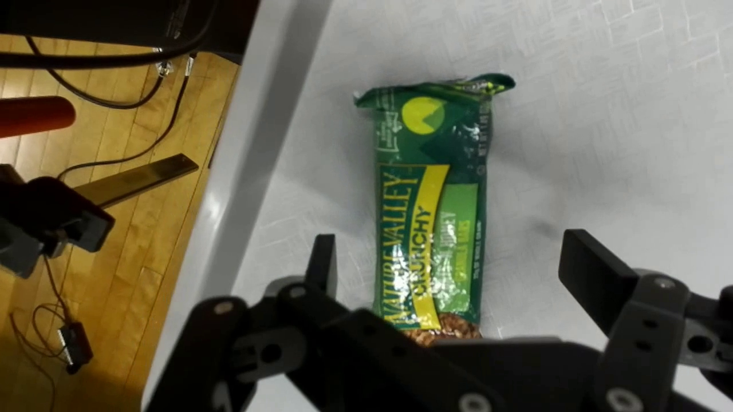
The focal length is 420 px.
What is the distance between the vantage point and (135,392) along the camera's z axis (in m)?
1.199

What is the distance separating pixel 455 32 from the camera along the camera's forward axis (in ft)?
0.511

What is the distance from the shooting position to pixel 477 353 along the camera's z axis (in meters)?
0.095

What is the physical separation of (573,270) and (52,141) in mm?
1191

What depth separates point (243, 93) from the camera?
15.7cm

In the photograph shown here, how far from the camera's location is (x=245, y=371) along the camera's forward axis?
0.372 feet

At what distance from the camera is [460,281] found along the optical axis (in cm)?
15.9

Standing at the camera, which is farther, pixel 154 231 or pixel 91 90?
pixel 154 231

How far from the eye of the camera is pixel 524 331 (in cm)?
19.0

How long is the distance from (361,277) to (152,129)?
0.945m

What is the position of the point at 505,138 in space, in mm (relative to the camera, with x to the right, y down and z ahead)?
(54, -27, 165)

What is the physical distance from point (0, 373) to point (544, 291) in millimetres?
1621

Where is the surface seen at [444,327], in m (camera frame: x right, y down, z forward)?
(0.030, 0.047, 0.165)

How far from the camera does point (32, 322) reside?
1.163 m

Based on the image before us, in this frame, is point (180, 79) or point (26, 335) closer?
point (180, 79)

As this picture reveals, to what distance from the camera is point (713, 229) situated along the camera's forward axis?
0.170 metres

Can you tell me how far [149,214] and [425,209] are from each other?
3.448ft

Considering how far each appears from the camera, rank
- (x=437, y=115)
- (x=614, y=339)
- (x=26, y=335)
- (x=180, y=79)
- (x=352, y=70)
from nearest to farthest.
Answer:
1. (x=614, y=339)
2. (x=437, y=115)
3. (x=352, y=70)
4. (x=180, y=79)
5. (x=26, y=335)

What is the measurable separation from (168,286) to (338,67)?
1.088 meters

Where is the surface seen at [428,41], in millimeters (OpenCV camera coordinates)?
(22, -62, 157)

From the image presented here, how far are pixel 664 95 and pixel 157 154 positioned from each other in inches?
40.33

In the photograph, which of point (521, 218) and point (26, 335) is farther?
point (26, 335)

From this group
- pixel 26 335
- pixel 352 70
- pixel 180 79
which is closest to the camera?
pixel 352 70
